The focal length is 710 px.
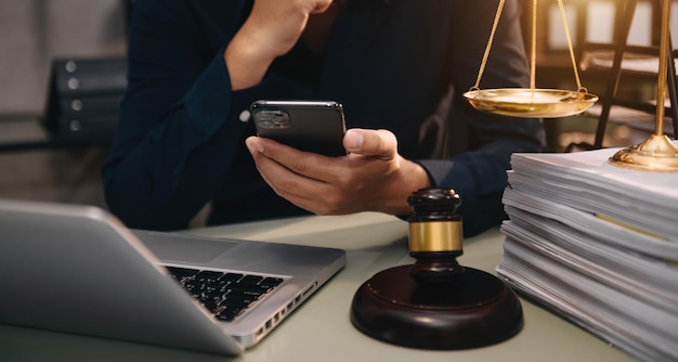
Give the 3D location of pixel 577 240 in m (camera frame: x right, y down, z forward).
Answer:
(0.21, 0.05, 0.63)

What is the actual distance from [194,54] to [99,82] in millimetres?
1473

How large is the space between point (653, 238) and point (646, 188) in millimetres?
41

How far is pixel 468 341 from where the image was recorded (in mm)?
594

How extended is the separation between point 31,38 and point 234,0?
2.02 metres

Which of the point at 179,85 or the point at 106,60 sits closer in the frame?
the point at 179,85

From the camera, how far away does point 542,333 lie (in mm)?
635

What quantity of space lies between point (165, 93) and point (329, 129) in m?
0.59

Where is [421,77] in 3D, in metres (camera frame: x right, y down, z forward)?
(0.15, -0.19, 1.32)

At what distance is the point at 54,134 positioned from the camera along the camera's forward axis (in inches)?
99.6

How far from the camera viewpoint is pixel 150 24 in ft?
4.15

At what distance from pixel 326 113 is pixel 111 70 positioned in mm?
2188

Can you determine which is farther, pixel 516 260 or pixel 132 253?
pixel 516 260

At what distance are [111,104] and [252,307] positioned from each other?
219 centimetres

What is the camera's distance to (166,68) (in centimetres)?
128

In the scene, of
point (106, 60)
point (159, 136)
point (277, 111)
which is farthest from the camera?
point (106, 60)

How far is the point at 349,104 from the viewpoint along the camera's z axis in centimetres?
132

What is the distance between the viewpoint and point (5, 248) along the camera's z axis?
0.54 m

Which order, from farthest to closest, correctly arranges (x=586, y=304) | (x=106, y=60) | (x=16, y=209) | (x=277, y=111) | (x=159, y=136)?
(x=106, y=60)
(x=159, y=136)
(x=277, y=111)
(x=586, y=304)
(x=16, y=209)

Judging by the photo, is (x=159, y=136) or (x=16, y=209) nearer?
(x=16, y=209)

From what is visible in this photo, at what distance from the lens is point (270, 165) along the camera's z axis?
86 centimetres

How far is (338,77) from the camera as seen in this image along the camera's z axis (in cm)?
129

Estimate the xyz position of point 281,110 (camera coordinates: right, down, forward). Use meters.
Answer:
(-0.06, -0.08, 0.75)
